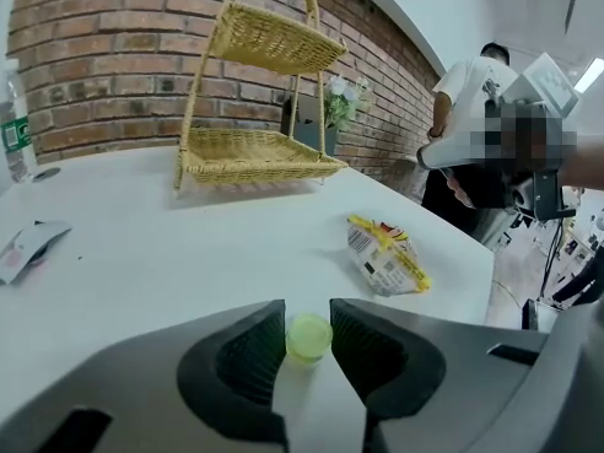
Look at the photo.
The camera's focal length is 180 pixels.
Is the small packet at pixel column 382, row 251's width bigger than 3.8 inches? nope
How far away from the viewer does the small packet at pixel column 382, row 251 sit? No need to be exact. around 0.14 meters
